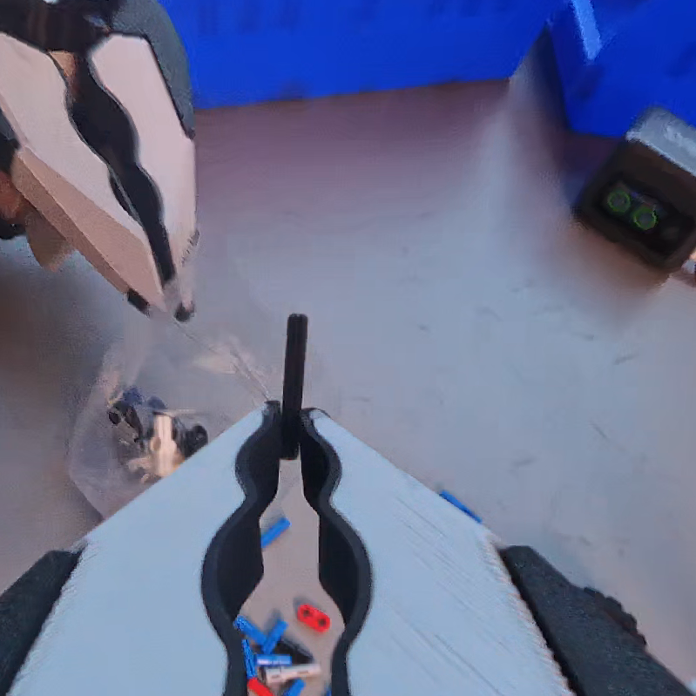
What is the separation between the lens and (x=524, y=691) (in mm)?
71

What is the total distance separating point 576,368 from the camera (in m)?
0.410

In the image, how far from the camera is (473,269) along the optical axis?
43.4 centimetres

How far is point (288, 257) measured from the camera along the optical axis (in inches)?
15.97
